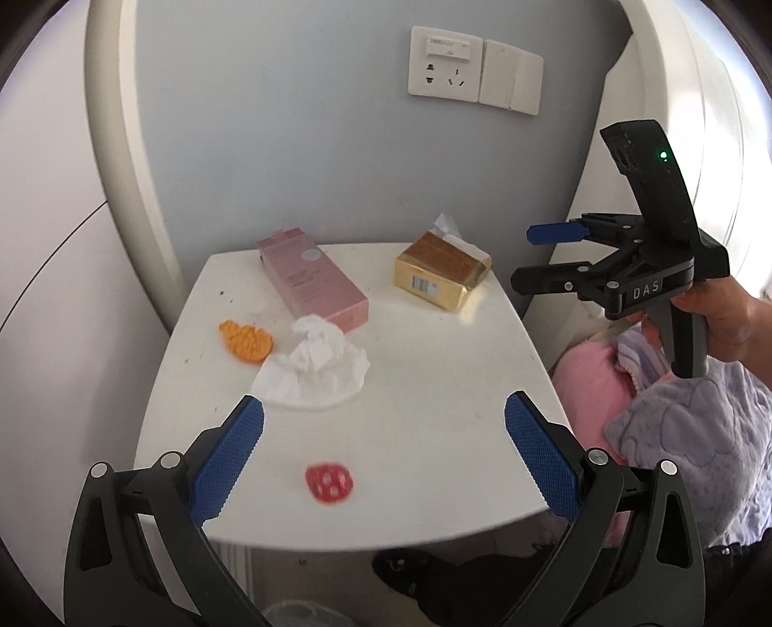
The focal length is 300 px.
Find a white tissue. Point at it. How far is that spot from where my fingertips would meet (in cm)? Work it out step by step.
Where the fingertips would meet: pixel (383, 391), depth ≈ 13.1 cm
White tissue: pixel (325, 371), depth ≈ 22.3 cm
Forward = object depth − fingertip depth = 22.3 − 13.1 = 9.2 cm
Right of the fingertips ≈ -4.4 cm
Down from the fingertips ≈ 0.9 cm
Straight-line distance = √(forward² + right² + down²) = √(9.2² + (-4.4)² + 0.9²) = 10.2 cm
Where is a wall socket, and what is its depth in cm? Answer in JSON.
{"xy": [446, 61], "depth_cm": 22.2}
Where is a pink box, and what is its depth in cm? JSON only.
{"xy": [312, 286], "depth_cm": 27.2}
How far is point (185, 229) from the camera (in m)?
0.32
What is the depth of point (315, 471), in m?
0.18
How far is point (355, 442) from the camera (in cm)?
19.9
